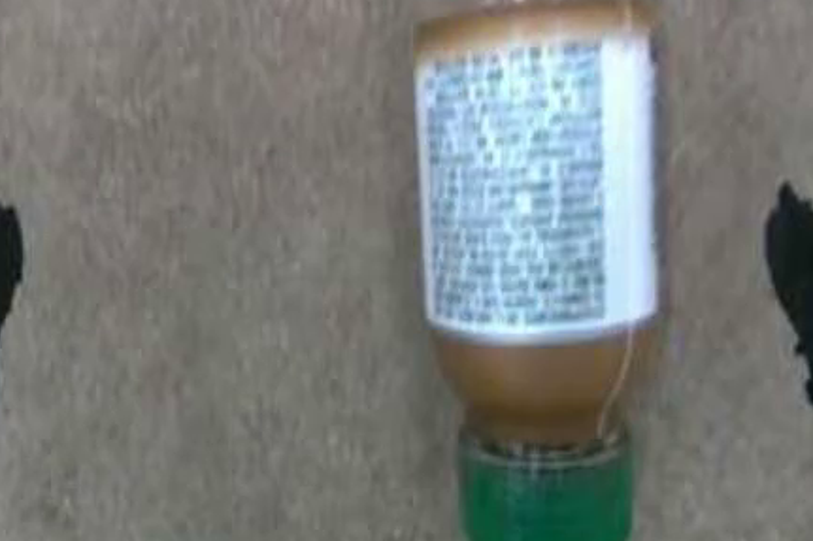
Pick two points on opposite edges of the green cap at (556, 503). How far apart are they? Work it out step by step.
Real span: about 3.8 cm
Opposite edges: (461, 501), (631, 505)
Apparent span = sqrt((631 - 461)^2 + (505 - 501)^2) = 170 px
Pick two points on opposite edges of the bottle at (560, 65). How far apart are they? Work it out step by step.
Real span: about 5.0 cm
Opposite edges: (416, 69), (654, 64)
Apparent span = sqrt((654 - 416)^2 + (69 - 64)^2) = 238 px
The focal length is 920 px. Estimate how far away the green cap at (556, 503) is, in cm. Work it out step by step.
Distance from the camera = focal length * real span / apparent span = 920 * 3.8 / 170 = 20.6 cm
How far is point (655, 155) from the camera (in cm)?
19.8
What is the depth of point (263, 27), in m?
0.252
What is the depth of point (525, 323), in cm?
19.2
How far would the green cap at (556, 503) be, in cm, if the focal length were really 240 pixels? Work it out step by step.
Distance from the camera = focal length * real span / apparent span = 240 * 3.8 / 170 = 5.4 cm
